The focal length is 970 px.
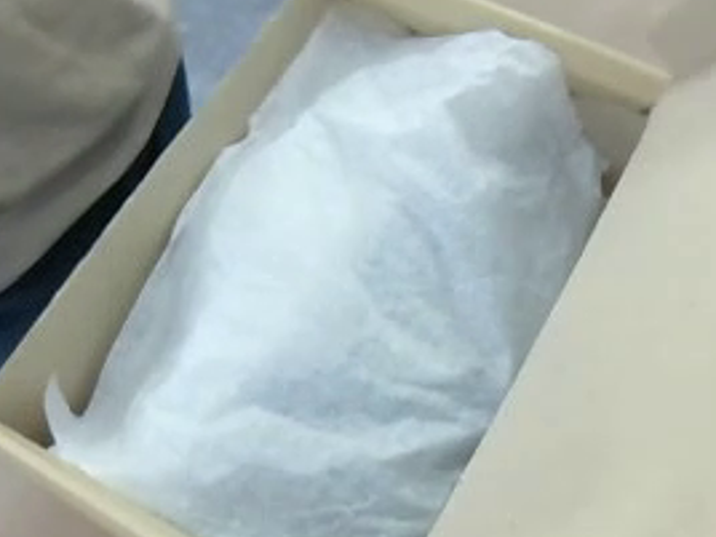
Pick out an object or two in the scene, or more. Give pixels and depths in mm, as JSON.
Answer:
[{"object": "box", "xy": [158, 516], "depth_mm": 397}]

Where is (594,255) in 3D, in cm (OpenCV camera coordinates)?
(10.9, -0.8, 43.9)

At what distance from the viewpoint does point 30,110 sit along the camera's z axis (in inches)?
24.36

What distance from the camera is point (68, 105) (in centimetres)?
64.0

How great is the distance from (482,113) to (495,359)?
0.398 ft

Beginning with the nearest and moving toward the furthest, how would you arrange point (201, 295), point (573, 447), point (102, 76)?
1. point (573, 447)
2. point (201, 295)
3. point (102, 76)

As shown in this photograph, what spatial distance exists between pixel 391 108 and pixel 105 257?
15.9 cm

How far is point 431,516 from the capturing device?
440mm

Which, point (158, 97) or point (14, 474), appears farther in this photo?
point (158, 97)

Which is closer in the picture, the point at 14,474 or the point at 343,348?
the point at 343,348

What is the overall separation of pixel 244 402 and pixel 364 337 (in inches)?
2.39

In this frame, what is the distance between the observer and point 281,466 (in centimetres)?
40.3

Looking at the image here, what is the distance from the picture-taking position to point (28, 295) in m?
0.750

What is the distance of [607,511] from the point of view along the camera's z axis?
30.5 centimetres

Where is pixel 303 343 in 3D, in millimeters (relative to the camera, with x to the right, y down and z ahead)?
(-24, 32, 420)

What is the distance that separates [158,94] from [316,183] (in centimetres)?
31.6

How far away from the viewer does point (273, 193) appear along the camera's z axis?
0.463 meters

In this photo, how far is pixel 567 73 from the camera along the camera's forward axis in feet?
1.728
